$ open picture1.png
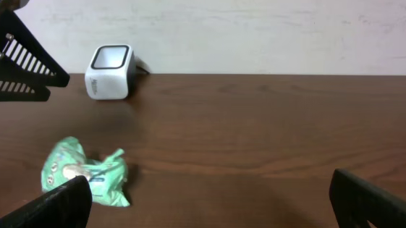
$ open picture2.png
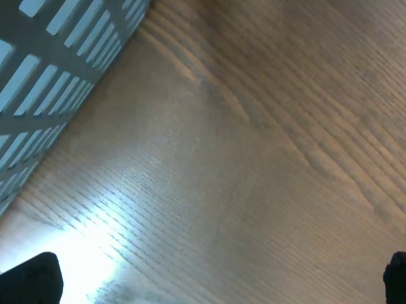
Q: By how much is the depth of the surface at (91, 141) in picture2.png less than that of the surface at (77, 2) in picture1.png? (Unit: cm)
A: 23.1 cm
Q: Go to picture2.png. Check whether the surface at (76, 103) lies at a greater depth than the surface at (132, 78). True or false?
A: False
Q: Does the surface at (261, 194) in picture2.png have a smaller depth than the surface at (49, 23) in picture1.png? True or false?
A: True
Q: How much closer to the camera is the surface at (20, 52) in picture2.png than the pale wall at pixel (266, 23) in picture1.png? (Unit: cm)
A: 42.5 cm
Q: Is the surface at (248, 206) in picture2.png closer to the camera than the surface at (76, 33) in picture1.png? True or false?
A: True
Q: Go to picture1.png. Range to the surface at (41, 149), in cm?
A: 37.4 cm
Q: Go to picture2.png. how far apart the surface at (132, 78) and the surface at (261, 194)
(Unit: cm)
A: 16.5 cm
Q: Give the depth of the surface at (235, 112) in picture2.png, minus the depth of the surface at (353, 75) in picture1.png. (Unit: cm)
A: -26.1 cm
